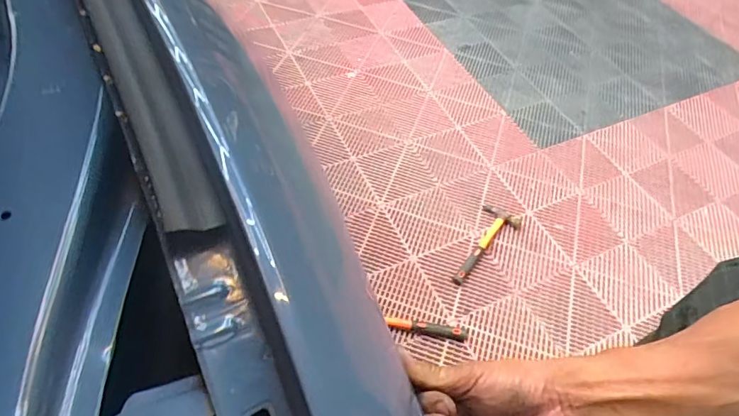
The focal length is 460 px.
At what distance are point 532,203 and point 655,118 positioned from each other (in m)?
0.715

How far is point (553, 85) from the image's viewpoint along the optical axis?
1.837m

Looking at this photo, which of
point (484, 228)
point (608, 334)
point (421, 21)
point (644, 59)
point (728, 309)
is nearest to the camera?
point (728, 309)

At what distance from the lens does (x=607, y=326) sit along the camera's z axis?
1167 mm

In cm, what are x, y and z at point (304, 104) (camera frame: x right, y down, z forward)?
(-24.0, -38.2, 168.6)

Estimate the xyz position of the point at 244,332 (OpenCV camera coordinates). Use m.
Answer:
(-0.073, 0.072, 0.265)

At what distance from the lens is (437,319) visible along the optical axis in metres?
1.140

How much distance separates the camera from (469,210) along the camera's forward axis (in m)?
1.364

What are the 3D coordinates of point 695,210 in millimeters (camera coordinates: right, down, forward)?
(1026, 8, 1436)

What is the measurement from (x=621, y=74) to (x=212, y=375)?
200.2 cm

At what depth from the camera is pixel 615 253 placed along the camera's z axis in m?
1.294

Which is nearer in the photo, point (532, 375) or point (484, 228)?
point (532, 375)

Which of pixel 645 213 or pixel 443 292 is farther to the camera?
pixel 645 213

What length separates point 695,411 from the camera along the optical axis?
33.2 cm

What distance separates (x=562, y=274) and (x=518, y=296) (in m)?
0.151

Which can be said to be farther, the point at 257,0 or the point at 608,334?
the point at 257,0

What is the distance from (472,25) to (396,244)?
1341 mm

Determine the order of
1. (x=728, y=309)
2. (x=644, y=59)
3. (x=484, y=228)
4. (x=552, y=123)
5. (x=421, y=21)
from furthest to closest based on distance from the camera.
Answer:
(x=421, y=21), (x=644, y=59), (x=552, y=123), (x=484, y=228), (x=728, y=309)

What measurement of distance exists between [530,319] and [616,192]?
572 millimetres

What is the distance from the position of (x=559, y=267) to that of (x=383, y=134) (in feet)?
2.319

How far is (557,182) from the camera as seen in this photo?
1.451 meters

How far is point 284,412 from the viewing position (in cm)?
25.4

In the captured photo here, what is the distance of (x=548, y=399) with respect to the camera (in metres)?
0.352
